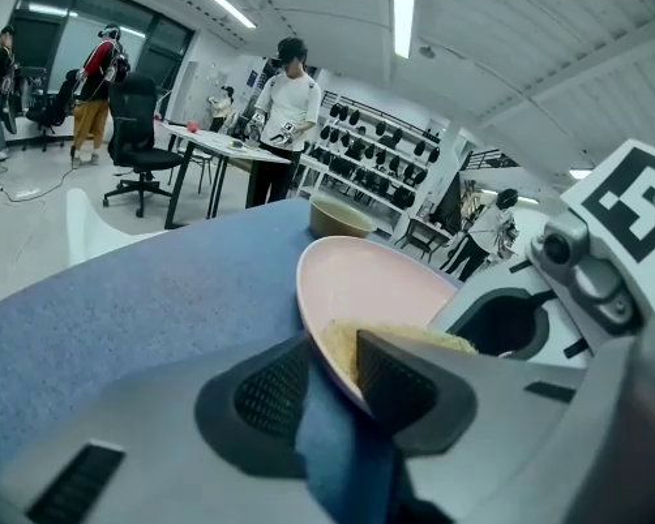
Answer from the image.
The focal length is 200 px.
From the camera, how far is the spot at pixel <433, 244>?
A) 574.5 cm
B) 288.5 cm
B) 288.5 cm
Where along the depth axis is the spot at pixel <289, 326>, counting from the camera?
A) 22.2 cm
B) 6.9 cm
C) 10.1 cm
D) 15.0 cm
D) 15.0 cm
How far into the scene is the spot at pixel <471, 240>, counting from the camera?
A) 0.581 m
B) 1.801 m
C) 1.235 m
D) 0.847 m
B) 1.801 m
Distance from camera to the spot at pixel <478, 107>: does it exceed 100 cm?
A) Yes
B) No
A) Yes
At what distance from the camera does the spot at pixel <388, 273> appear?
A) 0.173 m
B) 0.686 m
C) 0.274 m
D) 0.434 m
C) 0.274 m
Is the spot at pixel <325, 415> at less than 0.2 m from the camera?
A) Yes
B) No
A) Yes
